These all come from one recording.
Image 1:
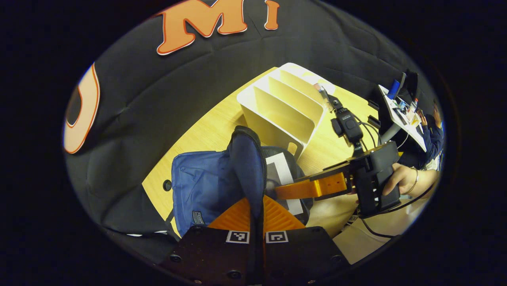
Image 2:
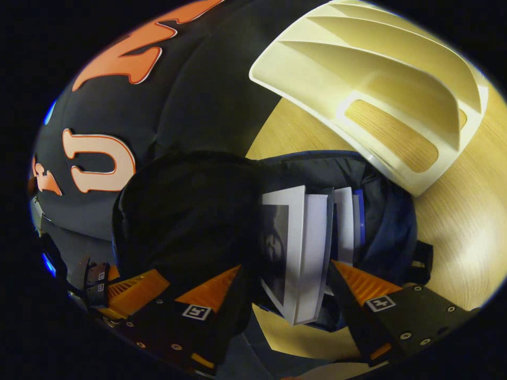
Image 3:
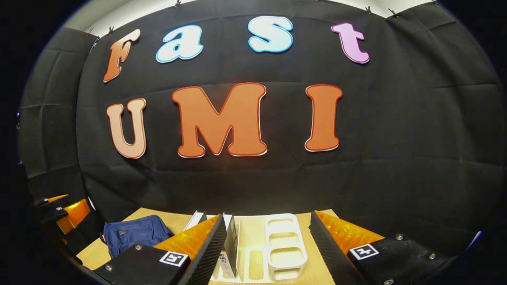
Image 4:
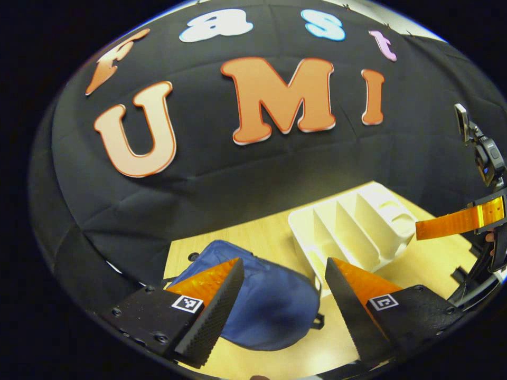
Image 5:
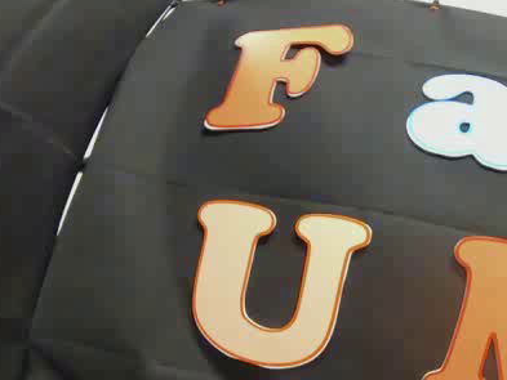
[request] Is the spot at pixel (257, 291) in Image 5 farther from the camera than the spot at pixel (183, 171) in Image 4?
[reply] Yes.
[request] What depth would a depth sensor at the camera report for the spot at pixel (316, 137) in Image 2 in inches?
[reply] Roughly 12.0 inches.
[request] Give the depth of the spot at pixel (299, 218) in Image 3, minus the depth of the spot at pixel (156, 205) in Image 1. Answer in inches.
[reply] 14.0 inches.
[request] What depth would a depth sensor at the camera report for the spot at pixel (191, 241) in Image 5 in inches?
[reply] Roughly 30.2 inches.
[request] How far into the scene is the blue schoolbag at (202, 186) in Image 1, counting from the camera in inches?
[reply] Roughly 12.6 inches.
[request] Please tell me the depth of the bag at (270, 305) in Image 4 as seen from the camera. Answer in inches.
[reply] Roughly 11.8 inches.
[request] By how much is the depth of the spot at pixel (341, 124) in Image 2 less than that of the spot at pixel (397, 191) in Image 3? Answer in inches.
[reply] 18.0 inches.
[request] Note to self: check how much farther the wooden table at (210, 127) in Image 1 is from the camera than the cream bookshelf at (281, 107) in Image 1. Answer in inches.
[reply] Roughly 5.9 inches.
